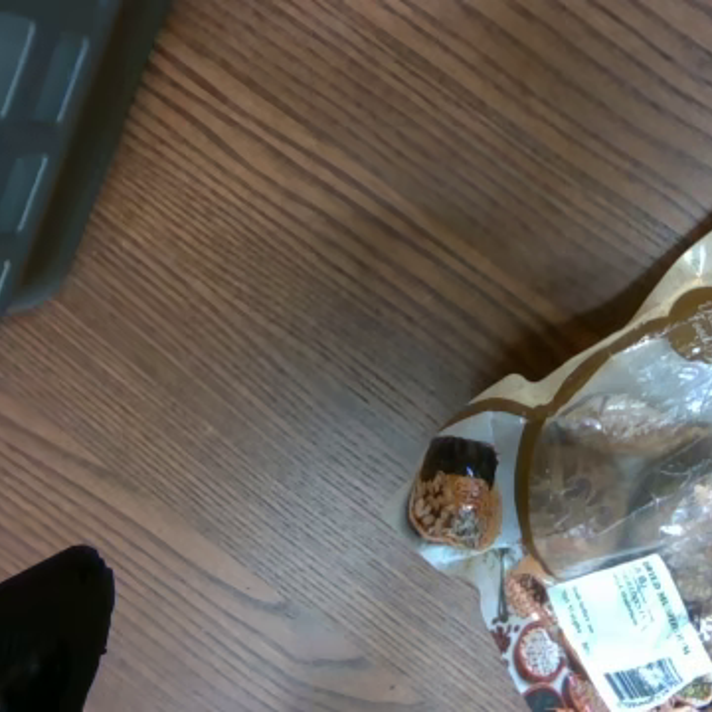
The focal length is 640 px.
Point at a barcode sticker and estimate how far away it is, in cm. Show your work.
Pixel: (637, 631)
Endpoints: (577, 659), (683, 606)
Size in pixels = sqrt((683 - 577)^2 + (659 - 606)^2) = 119 px
True size: about 3.9 cm
Distance from the camera = focal length * true size / size in pixels = 640 * 3.9 / 119 = 21.0 cm
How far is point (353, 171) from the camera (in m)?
0.224
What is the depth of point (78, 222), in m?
0.240
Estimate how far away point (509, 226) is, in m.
0.217
